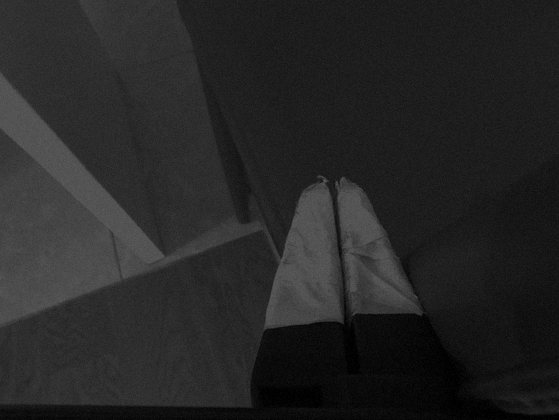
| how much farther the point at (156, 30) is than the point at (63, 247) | 26.9 centimetres |
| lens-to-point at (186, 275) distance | 84.4 centimetres |
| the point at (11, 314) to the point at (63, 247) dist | 16.3 centimetres |
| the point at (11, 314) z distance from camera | 81.0 centimetres |
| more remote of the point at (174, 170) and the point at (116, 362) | the point at (174, 170) |
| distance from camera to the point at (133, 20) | 115.0 centimetres |
